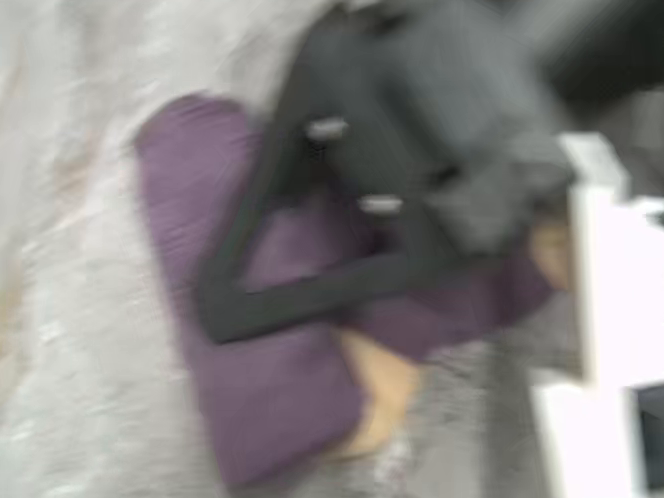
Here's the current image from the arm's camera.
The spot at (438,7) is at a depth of 13.2 cm.
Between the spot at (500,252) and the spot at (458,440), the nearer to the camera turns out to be the spot at (500,252).
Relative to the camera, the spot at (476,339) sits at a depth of 26.2 cm.
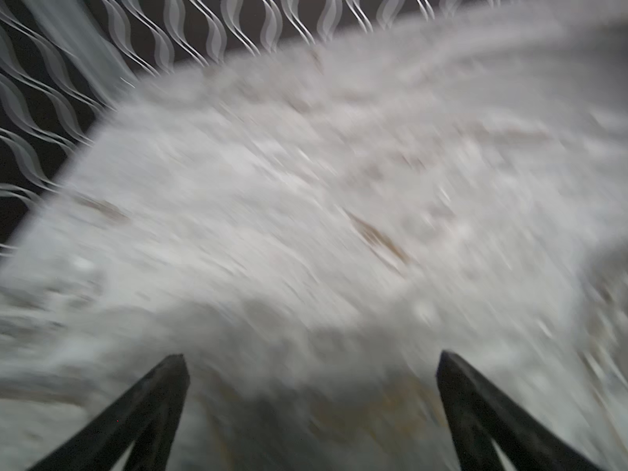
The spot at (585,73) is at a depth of 20.6 cm.
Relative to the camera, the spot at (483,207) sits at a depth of 16.0 cm.
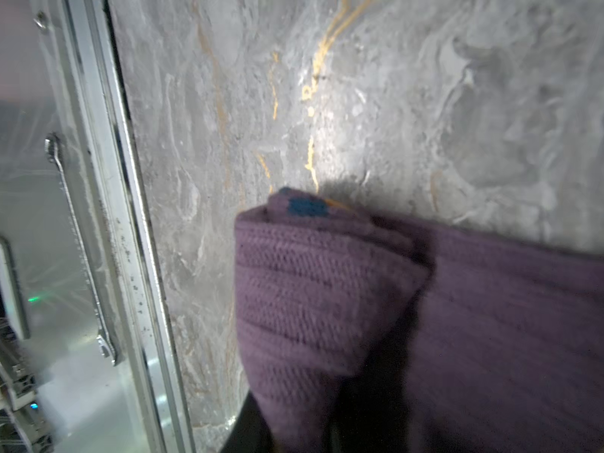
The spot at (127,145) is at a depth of 15.3 cm.
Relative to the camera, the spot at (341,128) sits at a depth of 8.4 cm.
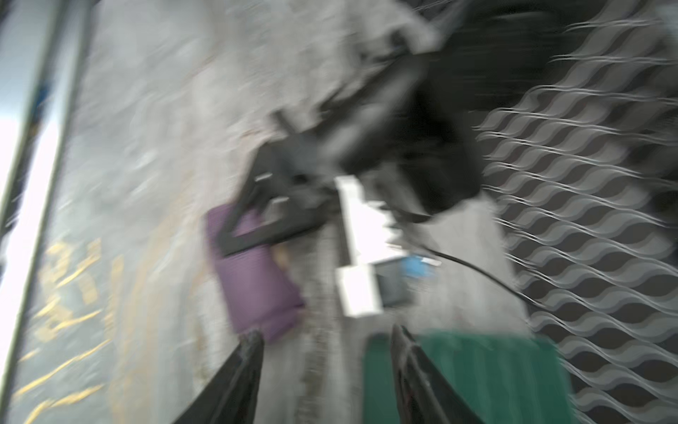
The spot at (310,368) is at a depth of 22.2 cm.
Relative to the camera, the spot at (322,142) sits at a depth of 16.8 cm.
